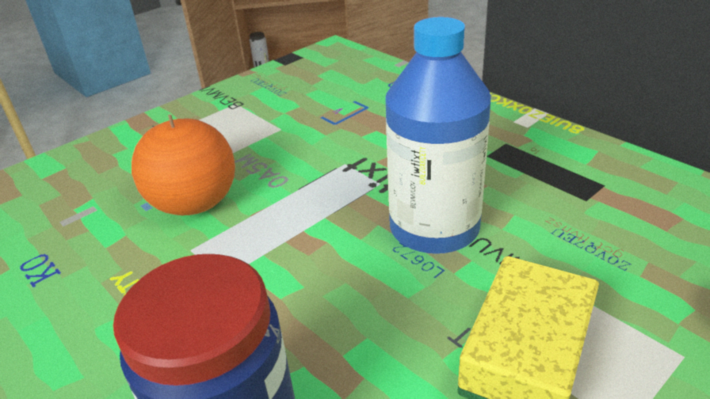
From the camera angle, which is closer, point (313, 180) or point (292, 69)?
point (313, 180)

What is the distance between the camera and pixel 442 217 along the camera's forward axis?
0.40 meters

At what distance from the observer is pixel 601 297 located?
0.38m

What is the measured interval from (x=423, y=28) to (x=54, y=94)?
253.0 cm

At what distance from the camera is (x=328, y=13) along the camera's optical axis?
8.623 feet

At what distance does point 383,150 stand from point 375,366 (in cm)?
23.5

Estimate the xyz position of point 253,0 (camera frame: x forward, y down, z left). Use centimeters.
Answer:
(235.3, -78.9, 40.3)

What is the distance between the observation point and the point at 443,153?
37.0 centimetres

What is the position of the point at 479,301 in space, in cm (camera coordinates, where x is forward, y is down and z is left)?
(38.2, 6.6, -8.0)

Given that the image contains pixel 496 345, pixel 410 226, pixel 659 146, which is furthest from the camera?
pixel 659 146

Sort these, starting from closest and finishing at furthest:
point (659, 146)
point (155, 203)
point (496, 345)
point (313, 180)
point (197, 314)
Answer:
1. point (197, 314)
2. point (496, 345)
3. point (155, 203)
4. point (313, 180)
5. point (659, 146)

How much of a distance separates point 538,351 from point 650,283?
12.7 centimetres

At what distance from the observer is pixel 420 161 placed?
37.7 cm

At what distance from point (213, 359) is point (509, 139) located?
38.3 centimetres

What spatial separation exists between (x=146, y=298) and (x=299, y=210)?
229mm

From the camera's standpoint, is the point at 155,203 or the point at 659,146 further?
the point at 659,146

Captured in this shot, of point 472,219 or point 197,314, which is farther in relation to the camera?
point 472,219

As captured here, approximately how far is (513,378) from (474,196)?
0.453ft

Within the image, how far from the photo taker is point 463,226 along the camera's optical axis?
411 mm

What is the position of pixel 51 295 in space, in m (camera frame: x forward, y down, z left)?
(0.411, 0.067, 0.210)

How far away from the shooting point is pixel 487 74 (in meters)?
1.04

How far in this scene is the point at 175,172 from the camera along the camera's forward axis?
428 mm

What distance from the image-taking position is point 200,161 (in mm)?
433
